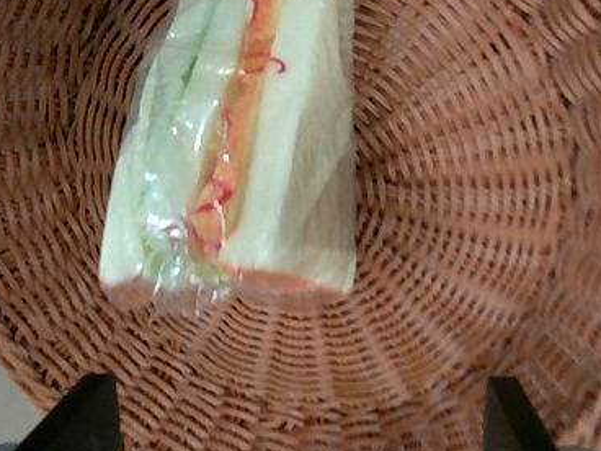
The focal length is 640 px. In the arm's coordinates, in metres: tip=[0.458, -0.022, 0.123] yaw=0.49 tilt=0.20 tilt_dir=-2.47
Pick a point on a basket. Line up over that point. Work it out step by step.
Basket: at (534, 108)
Going straight down, the gripper lands at: (373, 278)
Gap right in the picture ≈ 0.062 m
Gap up in the picture ≈ 0.071 m
Picture right, in the arm's axes = (cos(yaw), sin(yaw)) = (cos(0.49), sin(0.49)) = (0.882, 0.471)
Picture up, in the arm's axes = (-sin(yaw), cos(yaw)) = (-0.471, 0.882)
Move = gap right × picture right + gap up × picture up = 0.062 × (0.882, 0.471) + 0.071 × (-0.471, 0.882) = (0.021, 0.092) m
New position = tip + move = (0.458, -0.022) + (0.021, 0.092) = (0.479, 0.070) m
Length of the move = √(0.021² + 0.092²) = 0.094 m
Lined up already (within 0.02 m)? 0.094 ≥ 0.02, so no
